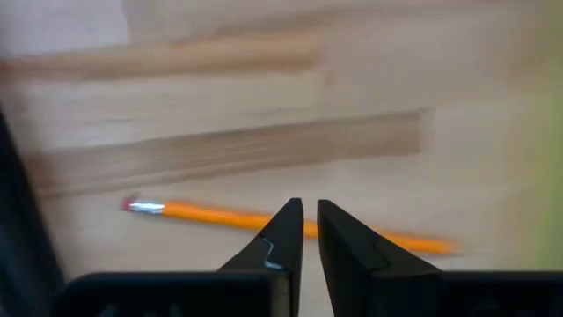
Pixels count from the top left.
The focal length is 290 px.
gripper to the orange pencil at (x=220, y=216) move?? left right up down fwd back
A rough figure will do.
2 in left, 1 in down, 1 in forward.
